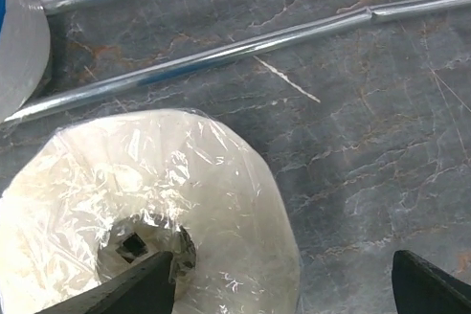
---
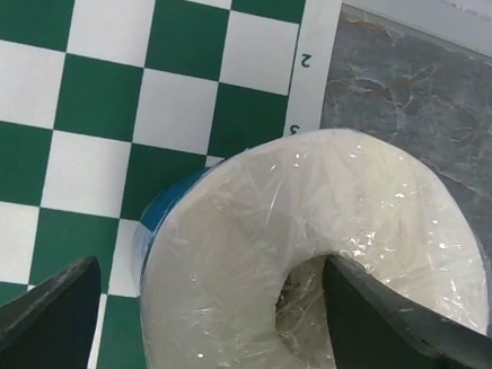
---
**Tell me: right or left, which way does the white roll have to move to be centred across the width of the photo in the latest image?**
left

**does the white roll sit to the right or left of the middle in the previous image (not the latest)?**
left

